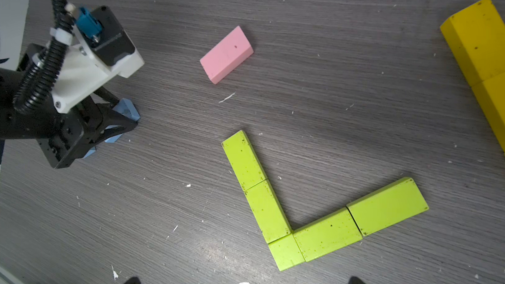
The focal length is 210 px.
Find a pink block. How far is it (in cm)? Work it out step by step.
Location: (232, 50)
Edge pixels: (205, 72), (246, 38)
Apparent size = √((246 - 205)² + (72 - 38)²) = 53 px
Actual size ≈ 5.9 cm
Distance = focal length × actual size / apparent size = 210 × 5.9 / 53 = 23.4 cm
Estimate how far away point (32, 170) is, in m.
0.381
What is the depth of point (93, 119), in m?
0.213
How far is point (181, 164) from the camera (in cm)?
28.2
